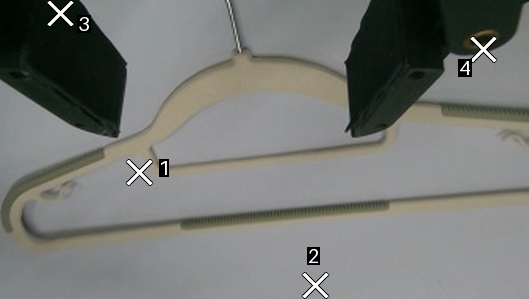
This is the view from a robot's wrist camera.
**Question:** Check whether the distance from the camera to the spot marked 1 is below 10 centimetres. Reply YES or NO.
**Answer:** NO.

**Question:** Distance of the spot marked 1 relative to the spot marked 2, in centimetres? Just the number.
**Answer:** 18

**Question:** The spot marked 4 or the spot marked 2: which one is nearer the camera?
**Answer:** spot marked 4

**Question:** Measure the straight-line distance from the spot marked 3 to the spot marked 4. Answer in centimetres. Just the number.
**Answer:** 9

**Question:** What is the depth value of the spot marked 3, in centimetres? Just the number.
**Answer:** 8

